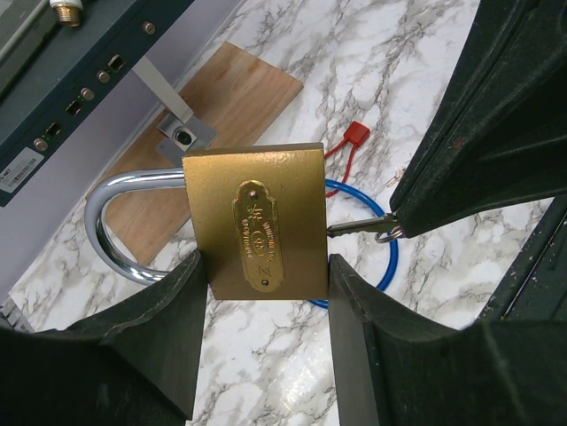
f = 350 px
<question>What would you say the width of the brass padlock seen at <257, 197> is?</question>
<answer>4.9 cm.</answer>
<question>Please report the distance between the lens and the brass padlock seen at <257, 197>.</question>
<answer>12.2 cm.</answer>
